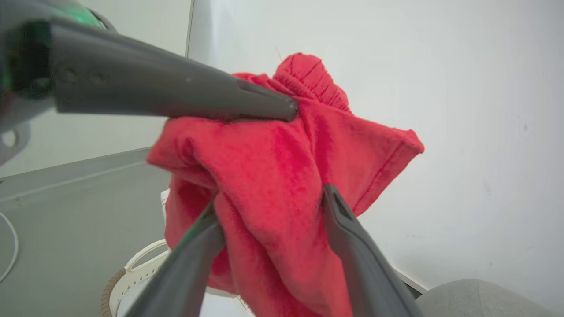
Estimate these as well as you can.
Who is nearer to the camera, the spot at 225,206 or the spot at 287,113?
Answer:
The spot at 225,206, by the look of it.
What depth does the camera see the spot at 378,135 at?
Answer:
It's roughly 12.7 cm from the lens.
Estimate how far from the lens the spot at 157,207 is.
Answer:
Depth: 75.4 cm.
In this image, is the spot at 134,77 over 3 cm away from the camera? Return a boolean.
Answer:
true
